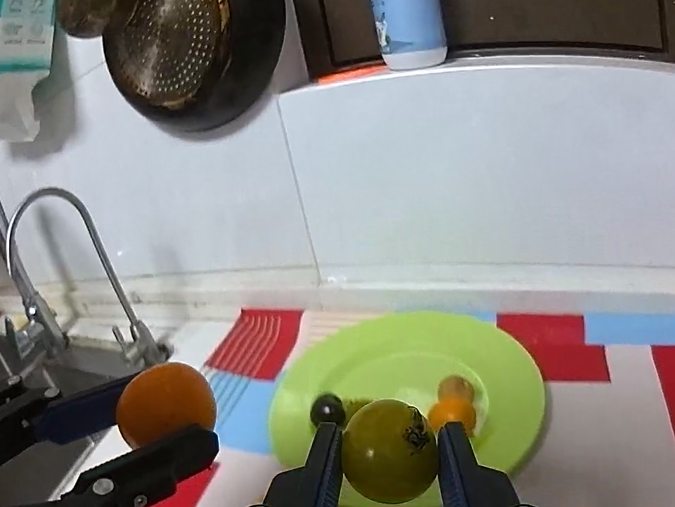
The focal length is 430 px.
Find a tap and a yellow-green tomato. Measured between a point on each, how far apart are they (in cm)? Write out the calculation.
Tap: at (146, 350), depth ~ 46.6 cm
Yellow-green tomato: at (389, 451), depth ~ 11.1 cm
Difference across the image ~ 29.5 cm
Depth difference = 46.6 - 11.1 = 35.5 cm
Total distance = sqrt(difference across the image**2 + depth difference**2) = sqrt(29.5**2 + 35.5**2) = 46.2 cm
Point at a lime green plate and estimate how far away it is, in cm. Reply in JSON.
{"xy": [396, 356], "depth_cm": 39.4}
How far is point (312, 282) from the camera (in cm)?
46.1
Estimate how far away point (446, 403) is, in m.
0.301
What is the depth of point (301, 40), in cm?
37.2
